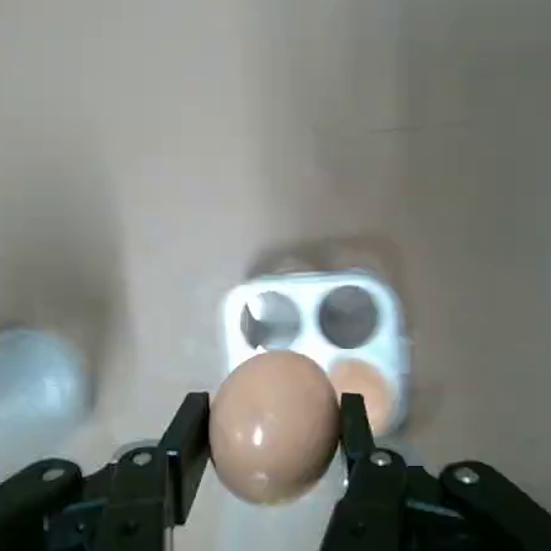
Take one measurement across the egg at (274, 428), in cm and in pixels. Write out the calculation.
True size: about 4.5 cm
Endpoints: (274, 351), (274, 504)
Size in pixels = 504 - 351 = 153 px
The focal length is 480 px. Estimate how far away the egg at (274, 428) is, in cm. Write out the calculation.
Depth = focal length * true size / size in pixels = 480 * 4.5 / 153 = 14.1 cm
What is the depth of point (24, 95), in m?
0.30
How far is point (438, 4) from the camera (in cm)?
28.0
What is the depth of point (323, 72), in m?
0.29
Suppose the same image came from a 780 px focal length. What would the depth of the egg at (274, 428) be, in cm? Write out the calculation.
Depth = focal length * true size / size in pixels = 780 * 4.5 / 153 = 22.9 cm
